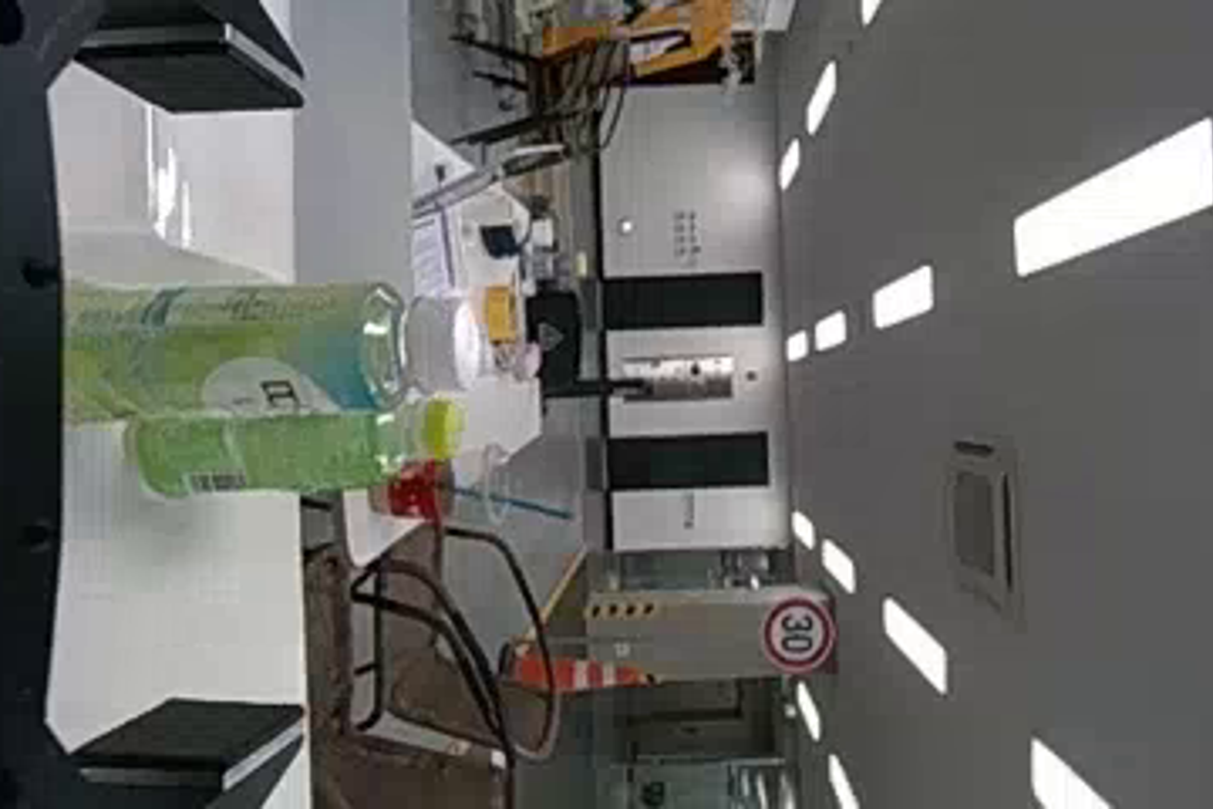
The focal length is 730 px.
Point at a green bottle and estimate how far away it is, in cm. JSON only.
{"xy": [325, 450], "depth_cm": 35.9}
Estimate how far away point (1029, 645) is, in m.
3.472
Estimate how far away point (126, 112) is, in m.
0.247
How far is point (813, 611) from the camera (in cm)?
457.9
